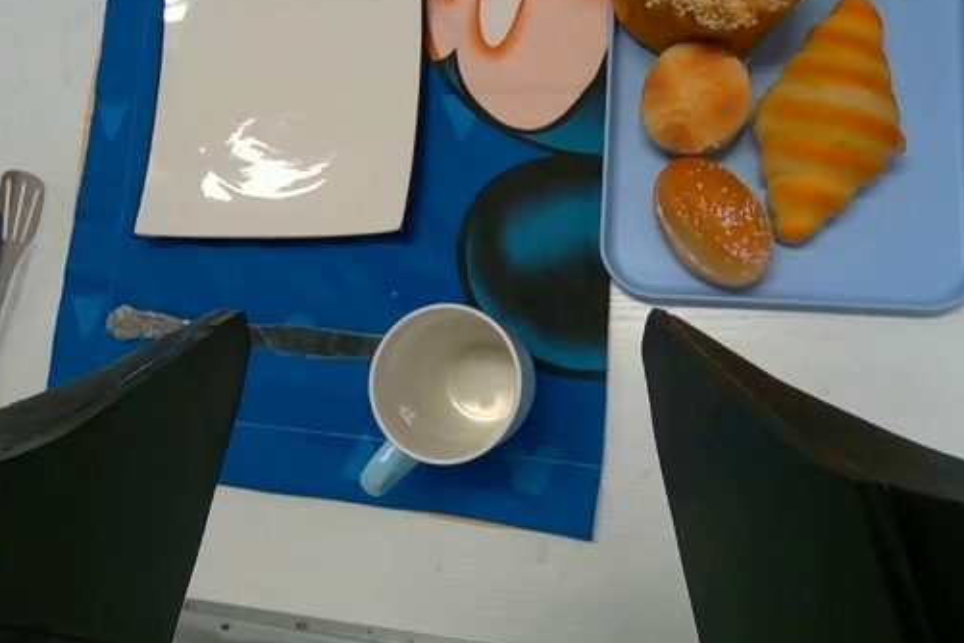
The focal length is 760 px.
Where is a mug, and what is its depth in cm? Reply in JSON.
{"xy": [449, 387], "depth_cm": 47.3}
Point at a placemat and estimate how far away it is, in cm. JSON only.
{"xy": [524, 185], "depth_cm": 50.4}
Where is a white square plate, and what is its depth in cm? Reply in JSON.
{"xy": [287, 89], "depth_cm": 54.8}
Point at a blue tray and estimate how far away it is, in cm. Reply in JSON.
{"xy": [941, 276], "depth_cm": 43.4}
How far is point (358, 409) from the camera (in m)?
0.50
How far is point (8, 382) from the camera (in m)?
0.58
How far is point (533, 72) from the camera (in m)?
0.52
